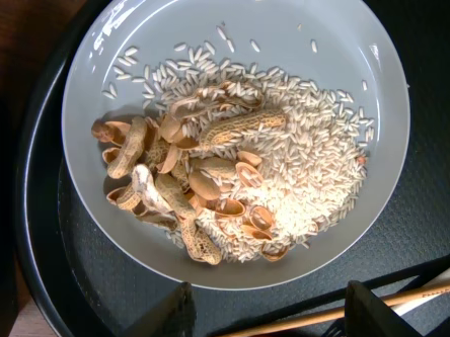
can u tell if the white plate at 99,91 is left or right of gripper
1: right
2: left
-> 2
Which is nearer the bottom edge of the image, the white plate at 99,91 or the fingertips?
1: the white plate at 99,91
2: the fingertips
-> 2
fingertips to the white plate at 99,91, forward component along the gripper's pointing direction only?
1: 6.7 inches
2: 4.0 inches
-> 2
